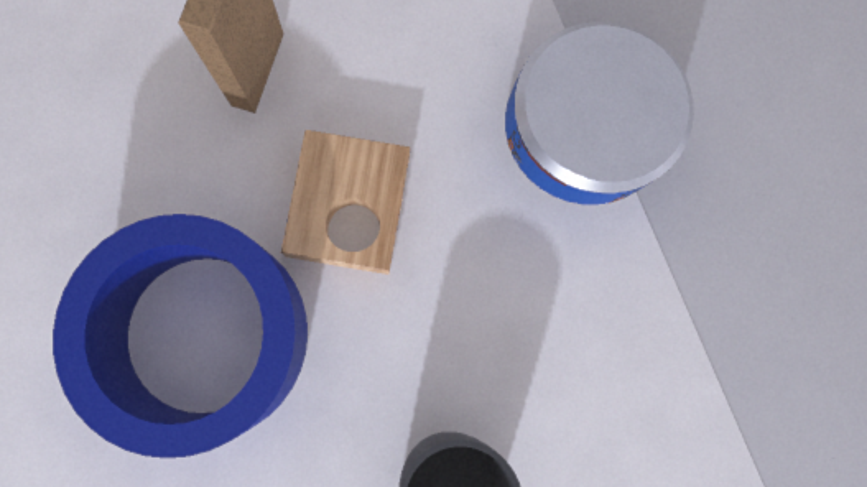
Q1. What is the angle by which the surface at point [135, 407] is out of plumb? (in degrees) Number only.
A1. 1

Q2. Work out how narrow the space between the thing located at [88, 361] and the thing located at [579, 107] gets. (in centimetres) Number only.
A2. 12.8

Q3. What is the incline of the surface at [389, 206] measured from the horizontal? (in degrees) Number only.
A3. 1

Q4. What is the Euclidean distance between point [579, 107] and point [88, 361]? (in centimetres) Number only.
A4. 24.7

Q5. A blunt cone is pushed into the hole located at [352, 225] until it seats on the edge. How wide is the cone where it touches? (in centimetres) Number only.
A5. 2.7

